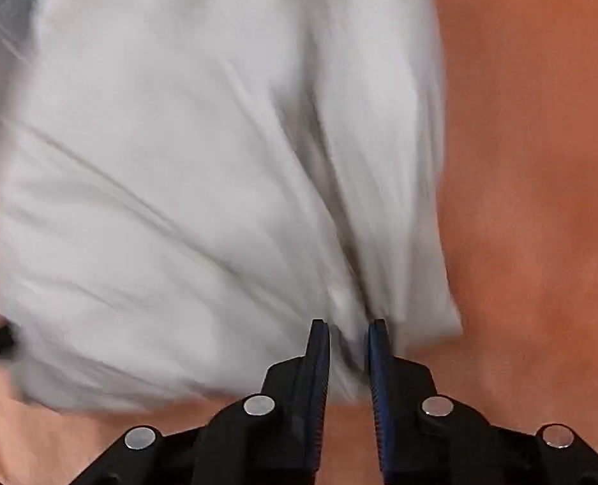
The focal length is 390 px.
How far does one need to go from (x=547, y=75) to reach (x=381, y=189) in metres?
0.13

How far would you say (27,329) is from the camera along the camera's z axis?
0.18 m

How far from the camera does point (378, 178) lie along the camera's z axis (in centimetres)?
13.1

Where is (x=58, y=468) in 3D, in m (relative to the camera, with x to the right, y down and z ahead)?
(-0.222, 0.200, 0.260)

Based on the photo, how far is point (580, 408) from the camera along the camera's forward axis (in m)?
0.11

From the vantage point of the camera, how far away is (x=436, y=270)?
0.13 m

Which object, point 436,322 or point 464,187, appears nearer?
point 436,322

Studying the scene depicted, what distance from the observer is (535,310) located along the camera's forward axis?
13.5 cm

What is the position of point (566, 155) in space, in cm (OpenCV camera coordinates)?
(12.3, -4.1, 15.0)

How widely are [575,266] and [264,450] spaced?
5.41 inches

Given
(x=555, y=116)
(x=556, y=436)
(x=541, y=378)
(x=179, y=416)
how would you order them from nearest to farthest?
(x=556, y=436) < (x=541, y=378) < (x=555, y=116) < (x=179, y=416)

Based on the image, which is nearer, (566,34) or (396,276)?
(396,276)

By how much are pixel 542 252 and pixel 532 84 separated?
0.319 feet

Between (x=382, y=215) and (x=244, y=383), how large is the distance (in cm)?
8.2

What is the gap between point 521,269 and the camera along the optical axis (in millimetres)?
144

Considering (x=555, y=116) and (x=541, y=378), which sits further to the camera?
(x=555, y=116)

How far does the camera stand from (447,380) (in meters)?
0.14

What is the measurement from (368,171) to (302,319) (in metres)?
0.06

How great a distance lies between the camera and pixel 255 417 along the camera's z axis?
0.08 metres

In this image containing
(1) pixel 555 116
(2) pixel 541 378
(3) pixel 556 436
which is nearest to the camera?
(3) pixel 556 436

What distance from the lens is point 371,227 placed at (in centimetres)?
13.0

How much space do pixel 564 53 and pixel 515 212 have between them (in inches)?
4.35

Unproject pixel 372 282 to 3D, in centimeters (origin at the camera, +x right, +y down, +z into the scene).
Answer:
(2.4, 1.3, 13.0)
